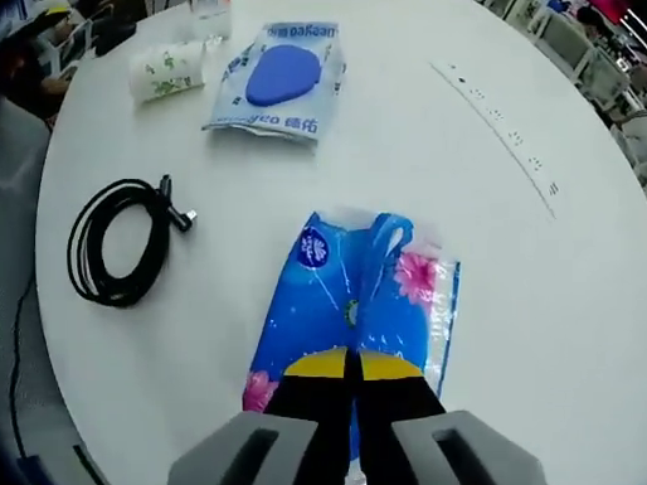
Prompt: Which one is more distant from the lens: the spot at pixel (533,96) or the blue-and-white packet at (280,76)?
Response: I think the spot at pixel (533,96).

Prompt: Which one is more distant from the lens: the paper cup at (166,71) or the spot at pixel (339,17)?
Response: I think the spot at pixel (339,17).

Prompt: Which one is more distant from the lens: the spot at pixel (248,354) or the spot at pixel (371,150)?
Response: I think the spot at pixel (371,150).

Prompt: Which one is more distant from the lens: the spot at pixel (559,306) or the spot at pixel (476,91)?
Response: I think the spot at pixel (476,91).

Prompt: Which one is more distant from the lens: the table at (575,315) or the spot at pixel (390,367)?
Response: I think the table at (575,315).

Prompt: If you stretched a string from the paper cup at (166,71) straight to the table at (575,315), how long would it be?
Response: Looks like 20.2 in.

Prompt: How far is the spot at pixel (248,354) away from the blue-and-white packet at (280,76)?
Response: I'd say 10.2 in.

